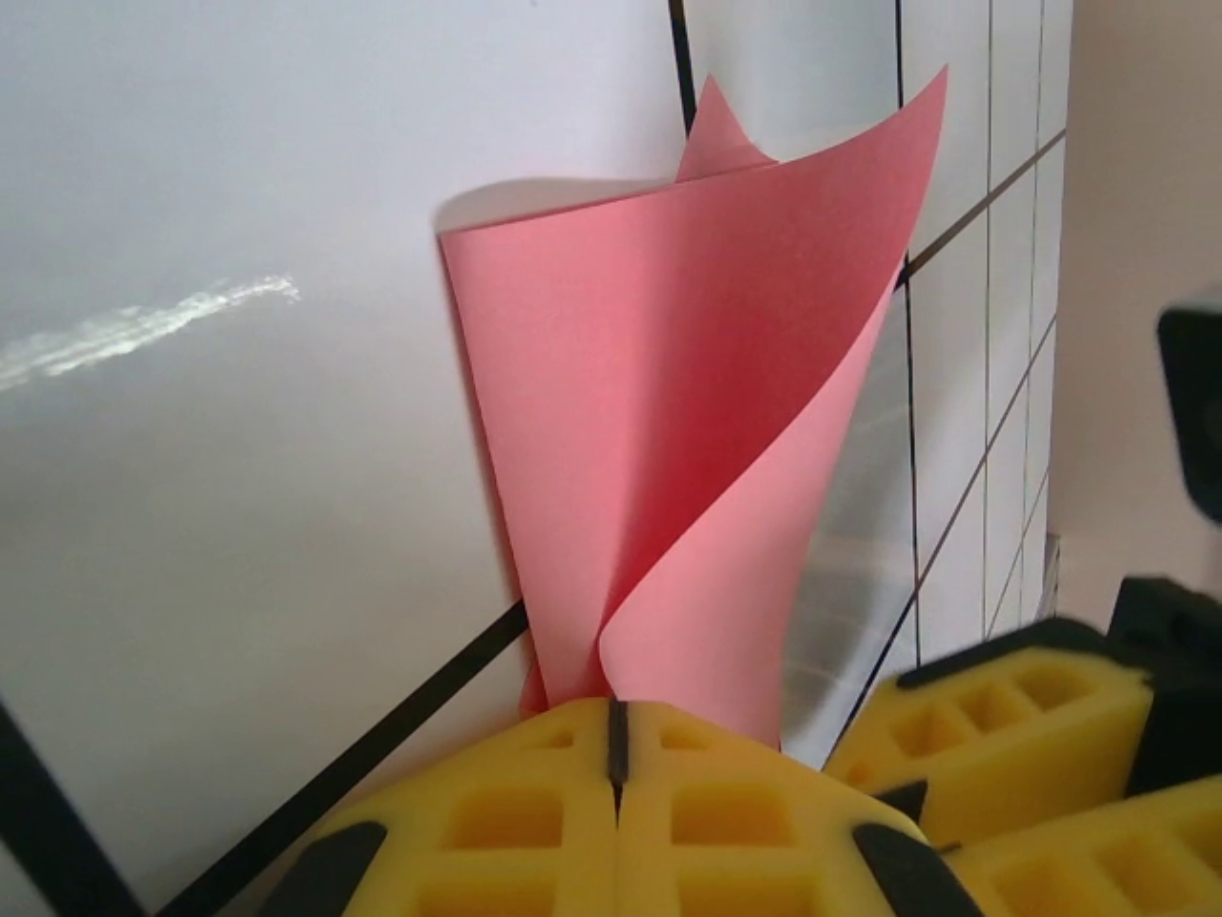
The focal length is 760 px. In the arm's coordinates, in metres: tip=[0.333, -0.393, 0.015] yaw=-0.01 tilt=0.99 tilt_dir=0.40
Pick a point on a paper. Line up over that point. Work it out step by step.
Paper: pixel (669, 339)
Going straight down, the gripper lands at: (568, 720)
Offset right in the image ≈ 0.013 m
Offset up in the image ≈ 0.049 m
Image right, in the arm's axes = (cos(yaw), sin(yaw)) = (cos(-0.01), sin(-0.01)) = (1.000, -0.010)
Image up, in the arm's axes = (-sin(yaw), cos(yaw)) = (0.010, 1.000)
Move = offset right * image right + offset up * image up = 0.013 * (1.000, -0.010) + 0.049 * (0.010, 1.000) = (0.013, 0.049) m
Target = tip + move = (0.333, -0.393) + (0.013, 0.049) = (0.346, -0.344) m
Distance to move = sqrt(0.013^2 + 0.049^2) = 0.051 m
Lined up to begin with (within 0.02 m)? 0.051 >= 0.02, so no
